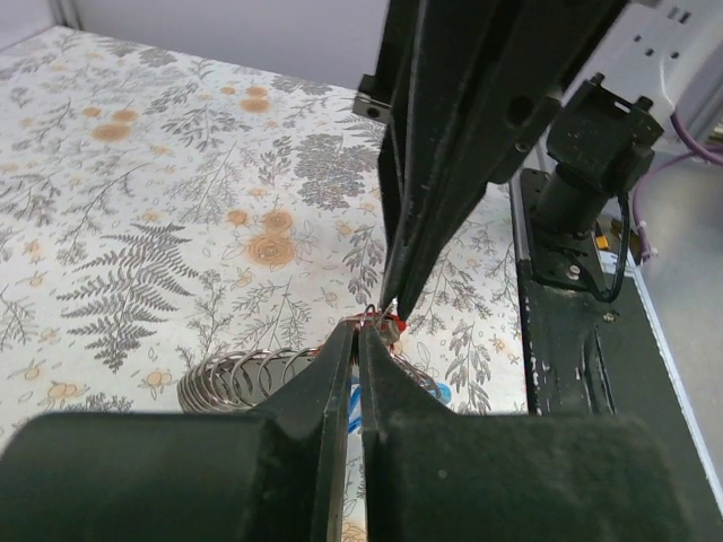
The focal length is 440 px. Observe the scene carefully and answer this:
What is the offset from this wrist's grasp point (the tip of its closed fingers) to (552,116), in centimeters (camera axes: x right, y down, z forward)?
(7.5, -7.9, 1.5)

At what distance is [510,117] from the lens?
5.36 inches

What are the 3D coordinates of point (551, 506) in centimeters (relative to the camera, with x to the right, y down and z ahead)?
(1.3, 1.6, 3.0)

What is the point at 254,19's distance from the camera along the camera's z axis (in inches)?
26.47

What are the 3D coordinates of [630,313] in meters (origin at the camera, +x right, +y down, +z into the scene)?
(0.249, 0.034, 0.407)

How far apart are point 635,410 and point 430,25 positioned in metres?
0.33

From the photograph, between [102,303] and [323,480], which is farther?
[102,303]

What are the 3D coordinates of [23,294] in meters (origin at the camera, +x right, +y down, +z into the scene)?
(-0.263, 0.013, 0.335)

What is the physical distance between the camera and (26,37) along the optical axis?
2.108 feet

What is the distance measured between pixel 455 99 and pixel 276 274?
0.909ft

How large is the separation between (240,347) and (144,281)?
0.10 m

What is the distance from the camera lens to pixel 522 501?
0.099 feet

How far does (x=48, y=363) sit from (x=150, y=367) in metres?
0.07

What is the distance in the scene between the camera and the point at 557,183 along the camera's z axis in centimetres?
44.4

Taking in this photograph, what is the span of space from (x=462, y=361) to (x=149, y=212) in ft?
1.04

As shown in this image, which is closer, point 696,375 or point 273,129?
point 696,375

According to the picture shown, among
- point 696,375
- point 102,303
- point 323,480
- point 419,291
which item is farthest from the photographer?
point 696,375

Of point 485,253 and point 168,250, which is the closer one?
point 168,250

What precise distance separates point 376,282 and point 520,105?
0.886 ft

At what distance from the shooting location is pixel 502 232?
47.3 cm

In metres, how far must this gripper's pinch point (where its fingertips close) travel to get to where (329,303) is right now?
0.23

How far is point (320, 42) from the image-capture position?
679 millimetres

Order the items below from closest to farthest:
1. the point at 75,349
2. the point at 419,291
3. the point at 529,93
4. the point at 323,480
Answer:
the point at 323,480
the point at 529,93
the point at 419,291
the point at 75,349

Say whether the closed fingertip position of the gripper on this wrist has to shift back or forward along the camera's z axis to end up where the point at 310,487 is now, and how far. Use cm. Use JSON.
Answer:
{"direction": "back", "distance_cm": 9.6}

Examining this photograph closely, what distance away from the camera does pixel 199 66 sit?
0.65 meters

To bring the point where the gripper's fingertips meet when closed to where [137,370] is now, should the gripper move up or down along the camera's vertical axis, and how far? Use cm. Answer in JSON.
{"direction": "down", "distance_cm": 4.8}

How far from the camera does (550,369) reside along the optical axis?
1.166 feet
